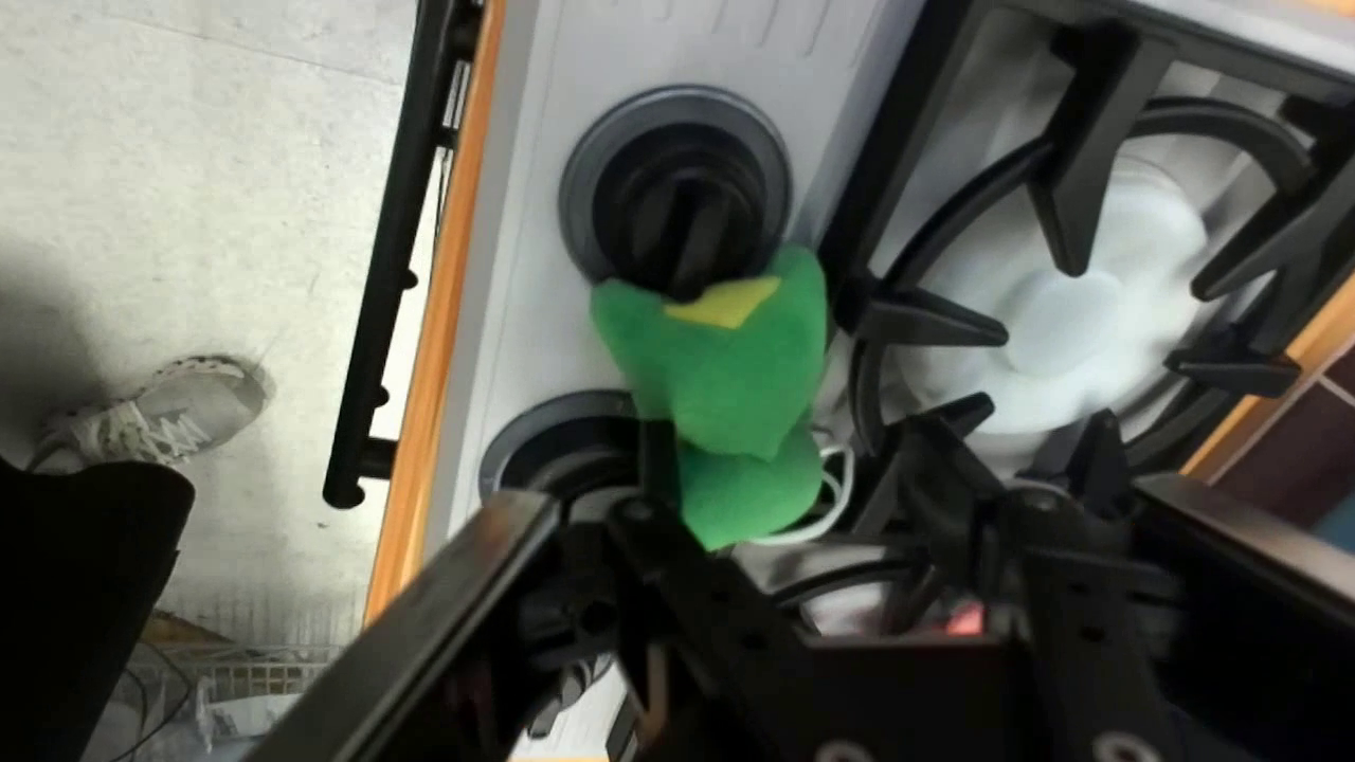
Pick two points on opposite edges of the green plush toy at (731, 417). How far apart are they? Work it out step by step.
Actual span ≈ 5.3 cm
Opposite edges: (706, 290), (755, 538)
Span in pixels = sqrt((755 - 706)^2 + (538 - 290)^2) = 253 px
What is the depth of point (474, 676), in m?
0.095
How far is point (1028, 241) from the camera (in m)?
0.172
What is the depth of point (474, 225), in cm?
16.5
